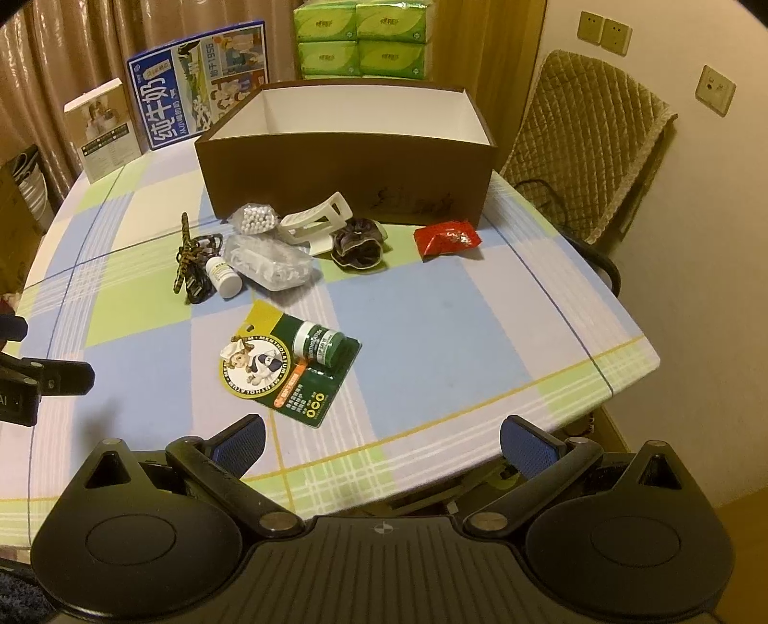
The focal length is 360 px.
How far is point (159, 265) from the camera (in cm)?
38.3
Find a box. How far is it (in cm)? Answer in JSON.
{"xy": [409, 152], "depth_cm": 34.2}
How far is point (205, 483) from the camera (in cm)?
6.6
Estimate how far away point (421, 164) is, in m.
0.353
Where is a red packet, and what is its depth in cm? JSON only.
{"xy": [449, 237], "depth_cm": 37.4}
